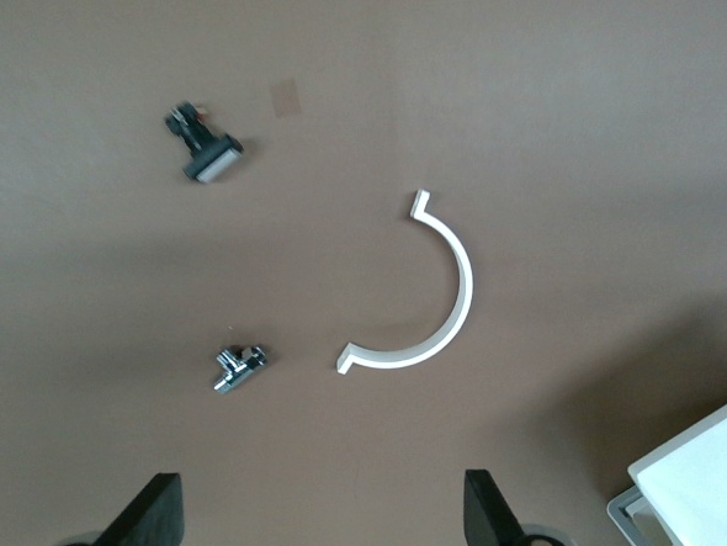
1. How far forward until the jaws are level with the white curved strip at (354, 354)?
12.1 inches from the fingertips.
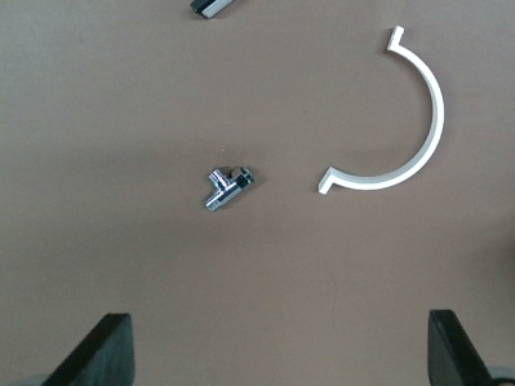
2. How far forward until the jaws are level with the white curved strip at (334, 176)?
14.7 inches from the fingertips.
